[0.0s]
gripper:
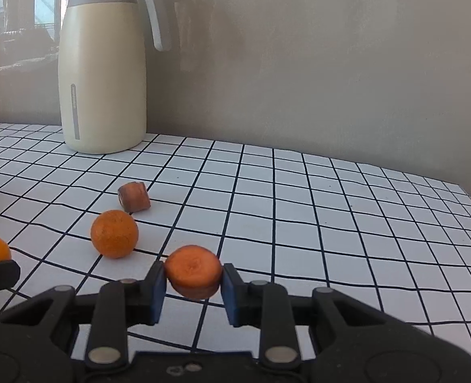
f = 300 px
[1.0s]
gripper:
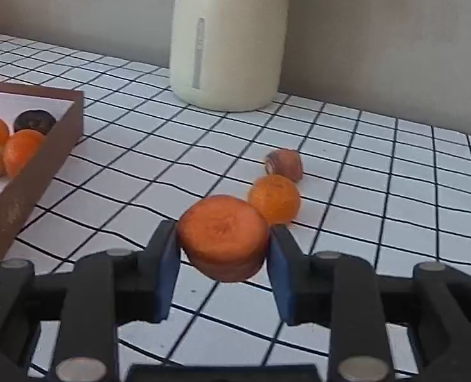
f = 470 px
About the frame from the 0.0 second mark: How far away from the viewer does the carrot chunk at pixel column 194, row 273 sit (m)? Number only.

0.127

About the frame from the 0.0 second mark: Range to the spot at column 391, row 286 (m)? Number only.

0.235

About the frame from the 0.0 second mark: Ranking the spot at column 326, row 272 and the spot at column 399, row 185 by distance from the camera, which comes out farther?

spot at column 399, row 185

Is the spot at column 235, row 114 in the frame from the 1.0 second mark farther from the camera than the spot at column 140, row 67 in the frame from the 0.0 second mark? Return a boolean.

true

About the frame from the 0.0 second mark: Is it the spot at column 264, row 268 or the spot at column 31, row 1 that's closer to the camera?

spot at column 264, row 268

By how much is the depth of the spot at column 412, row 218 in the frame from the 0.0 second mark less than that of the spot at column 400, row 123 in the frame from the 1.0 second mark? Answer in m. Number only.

0.223

